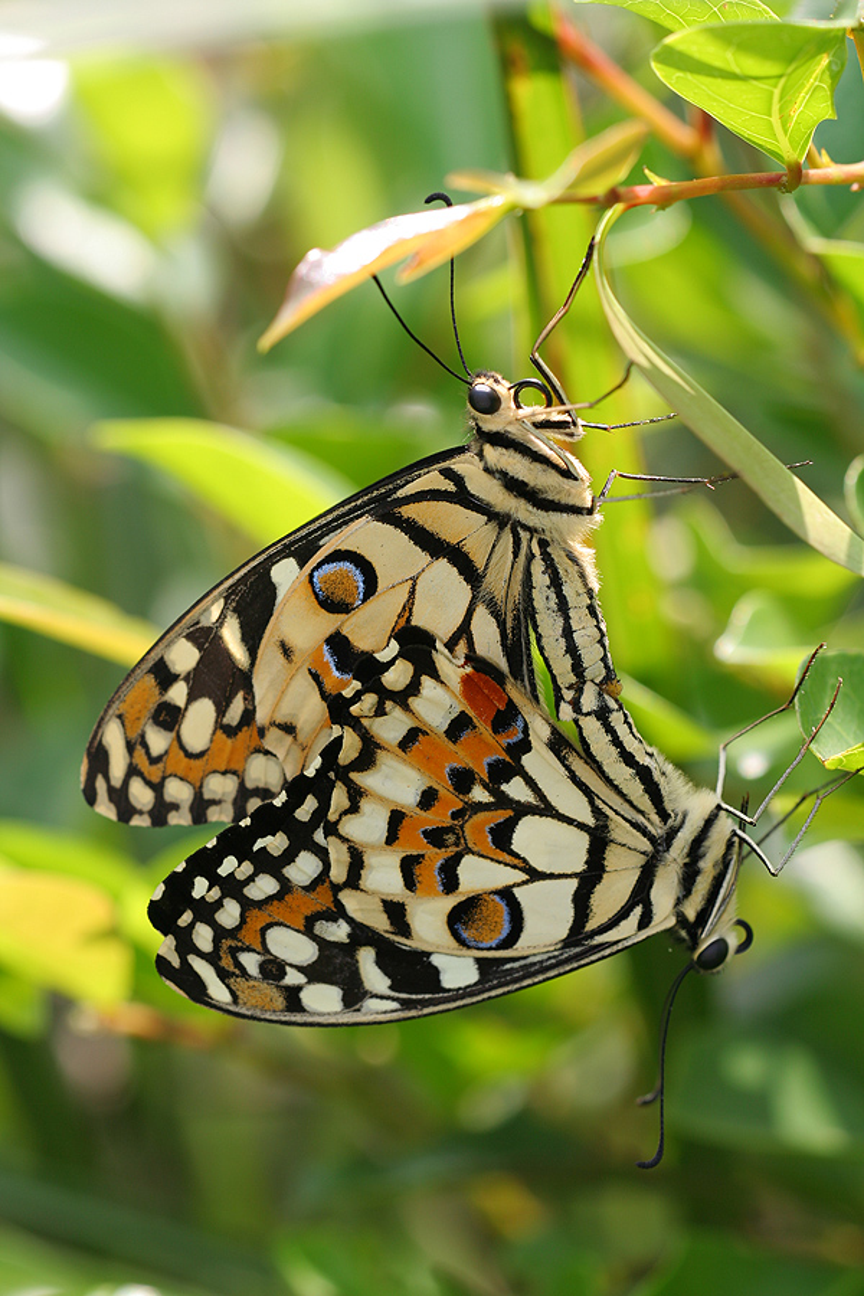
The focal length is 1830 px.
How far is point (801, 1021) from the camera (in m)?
0.185
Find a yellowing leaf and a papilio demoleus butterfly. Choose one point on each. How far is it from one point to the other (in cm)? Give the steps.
Yellowing leaf: pixel (379, 255), depth ~ 11.7 cm
Papilio demoleus butterfly: pixel (444, 856), depth ~ 15.5 cm
Offset across the image ~ 4.3 cm
Depth offset = 15.5 - 11.7 = 3.8 cm
Straight-line distance = sqrt(offset across the image**2 + depth offset**2) = sqrt(4.3**2 + 3.8**2) = 5.7 cm
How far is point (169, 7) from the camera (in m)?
0.159
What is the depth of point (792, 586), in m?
0.174
